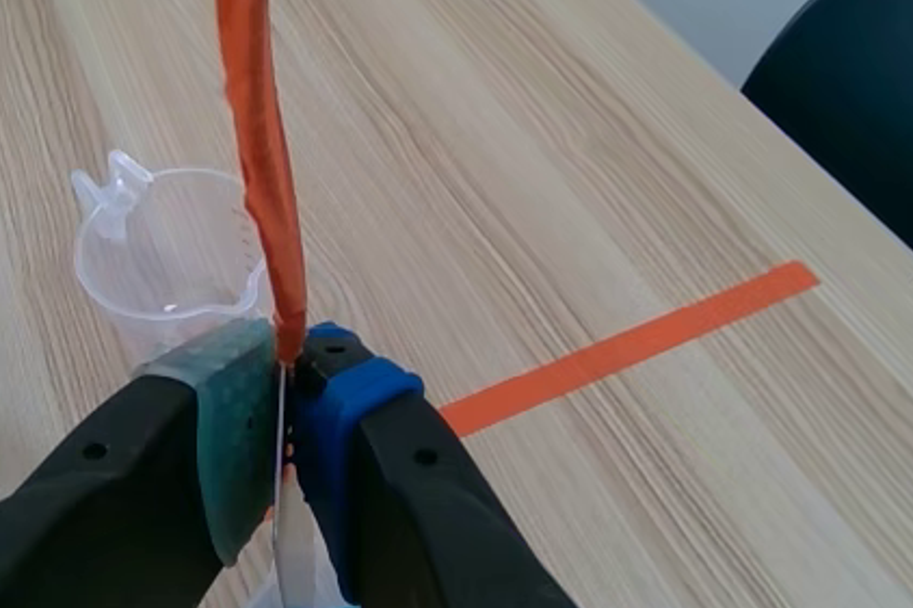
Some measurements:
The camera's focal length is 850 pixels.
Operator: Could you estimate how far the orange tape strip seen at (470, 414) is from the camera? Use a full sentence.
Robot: The distance from the camera to the orange tape strip seen at (470, 414) is 43.3 cm.
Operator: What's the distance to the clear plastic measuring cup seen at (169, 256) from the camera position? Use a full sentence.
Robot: From the viewpoint of this photo, the clear plastic measuring cup seen at (169, 256) is 46.4 cm away.
